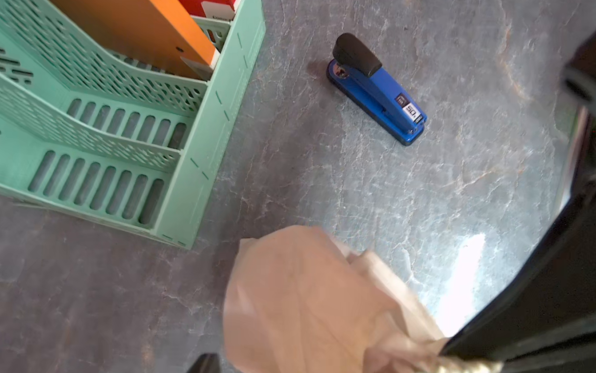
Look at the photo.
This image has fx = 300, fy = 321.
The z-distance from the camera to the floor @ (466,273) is 13.5 inches.
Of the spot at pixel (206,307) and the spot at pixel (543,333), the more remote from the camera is the spot at pixel (206,307).
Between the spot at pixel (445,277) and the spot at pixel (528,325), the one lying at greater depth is the spot at pixel (445,277).
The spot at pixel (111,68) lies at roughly 14.0 inches from the camera.
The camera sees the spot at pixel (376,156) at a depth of 15.5 inches.
